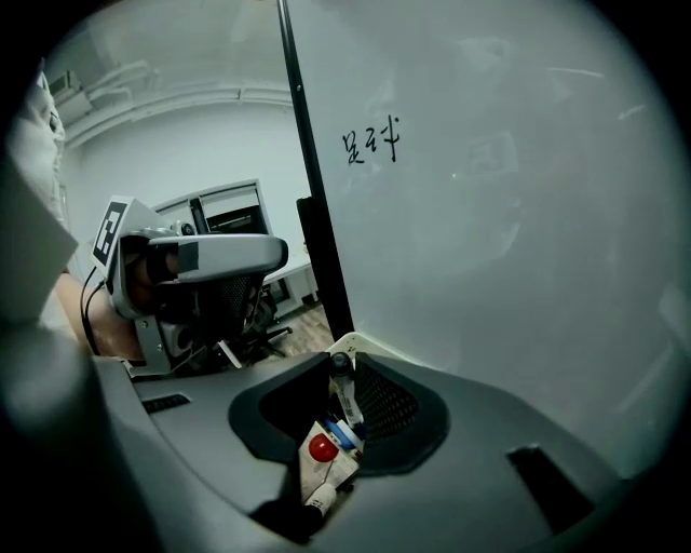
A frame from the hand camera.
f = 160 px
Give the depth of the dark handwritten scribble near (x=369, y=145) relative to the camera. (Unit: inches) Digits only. 3.7
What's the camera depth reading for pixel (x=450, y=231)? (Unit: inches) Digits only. 3.3
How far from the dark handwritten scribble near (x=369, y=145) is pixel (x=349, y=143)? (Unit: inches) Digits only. 0.8
